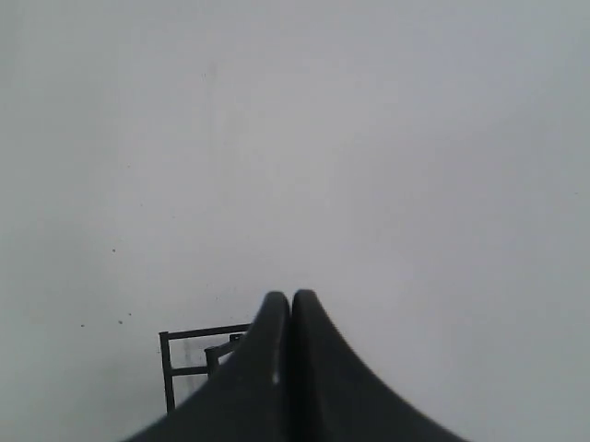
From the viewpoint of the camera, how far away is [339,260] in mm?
728

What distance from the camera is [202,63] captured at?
0.804 m

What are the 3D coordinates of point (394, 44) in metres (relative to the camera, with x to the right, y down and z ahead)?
(0.163, -0.258, 0.743)

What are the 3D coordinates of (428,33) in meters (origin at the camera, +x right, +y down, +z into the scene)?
(0.215, -0.271, 0.733)

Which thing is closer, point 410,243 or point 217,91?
point 410,243

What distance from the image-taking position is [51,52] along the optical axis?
0.851 metres

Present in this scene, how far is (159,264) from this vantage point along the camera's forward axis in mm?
789

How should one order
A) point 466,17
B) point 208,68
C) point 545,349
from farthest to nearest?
point 208,68
point 466,17
point 545,349

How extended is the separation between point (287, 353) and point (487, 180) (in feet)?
2.131

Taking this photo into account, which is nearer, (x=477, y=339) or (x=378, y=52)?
(x=477, y=339)

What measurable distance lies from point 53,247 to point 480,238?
71.2 centimetres

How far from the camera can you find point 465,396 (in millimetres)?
656

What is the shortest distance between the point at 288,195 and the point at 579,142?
0.430 metres

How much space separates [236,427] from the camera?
0.061 metres

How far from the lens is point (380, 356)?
69.7 centimetres

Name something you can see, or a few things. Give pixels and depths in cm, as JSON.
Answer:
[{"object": "white wall", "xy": [369, 139], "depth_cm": 73.2}]

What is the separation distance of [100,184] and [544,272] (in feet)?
2.373

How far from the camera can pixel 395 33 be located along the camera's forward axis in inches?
29.40
